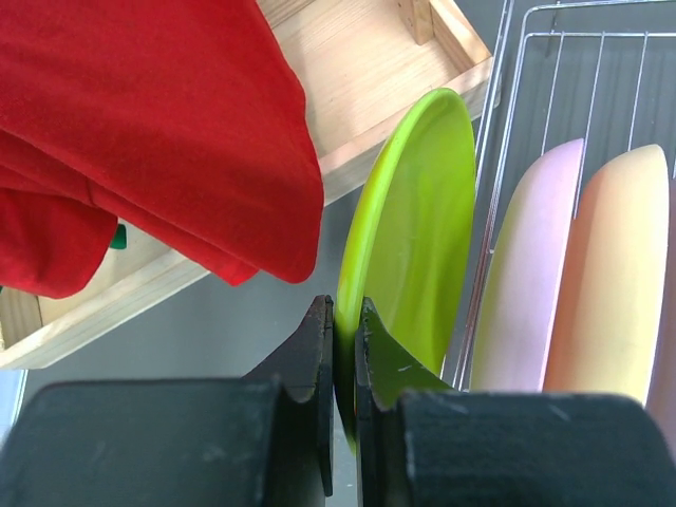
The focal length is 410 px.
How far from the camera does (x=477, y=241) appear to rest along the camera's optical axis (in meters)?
0.35

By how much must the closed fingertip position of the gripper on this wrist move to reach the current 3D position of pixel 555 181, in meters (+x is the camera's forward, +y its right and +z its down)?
(0.014, 0.083, -0.048)

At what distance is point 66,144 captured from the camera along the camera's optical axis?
140 mm

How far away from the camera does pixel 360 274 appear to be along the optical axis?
0.11 m

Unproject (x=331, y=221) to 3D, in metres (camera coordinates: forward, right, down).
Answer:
(0.398, -0.012, -0.032)

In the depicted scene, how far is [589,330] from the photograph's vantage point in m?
0.14

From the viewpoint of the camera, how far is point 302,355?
9.2 centimetres

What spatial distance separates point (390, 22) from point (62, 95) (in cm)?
36.2

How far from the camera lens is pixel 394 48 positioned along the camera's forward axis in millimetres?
411

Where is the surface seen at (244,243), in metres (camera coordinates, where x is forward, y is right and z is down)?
(0.234, -0.056, -0.006)

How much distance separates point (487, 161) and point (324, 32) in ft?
0.75

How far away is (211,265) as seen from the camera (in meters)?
0.28

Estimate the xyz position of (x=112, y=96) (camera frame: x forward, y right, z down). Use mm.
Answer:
(162, -91, -62)

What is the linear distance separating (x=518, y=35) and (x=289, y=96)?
0.22 meters

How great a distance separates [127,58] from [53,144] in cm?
6.6

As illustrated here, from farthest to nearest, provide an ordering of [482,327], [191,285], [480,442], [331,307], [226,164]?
[191,285], [226,164], [482,327], [331,307], [480,442]

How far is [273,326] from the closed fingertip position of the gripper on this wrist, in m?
0.26

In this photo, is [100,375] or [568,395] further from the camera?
[100,375]

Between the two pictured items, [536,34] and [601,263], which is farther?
[536,34]

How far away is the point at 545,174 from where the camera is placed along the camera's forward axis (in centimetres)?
16.8

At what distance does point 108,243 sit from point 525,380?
0.750 feet

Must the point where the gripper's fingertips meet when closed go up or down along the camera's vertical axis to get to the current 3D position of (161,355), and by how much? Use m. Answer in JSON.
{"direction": "down", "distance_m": 0.087}

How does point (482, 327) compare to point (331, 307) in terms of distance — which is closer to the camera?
point (331, 307)

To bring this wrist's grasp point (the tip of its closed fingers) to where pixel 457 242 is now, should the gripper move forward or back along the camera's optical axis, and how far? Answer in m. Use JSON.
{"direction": "forward", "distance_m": 0.075}

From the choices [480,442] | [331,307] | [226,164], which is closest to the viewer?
[480,442]

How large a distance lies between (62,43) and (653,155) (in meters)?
0.23

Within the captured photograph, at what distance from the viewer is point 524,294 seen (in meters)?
0.15
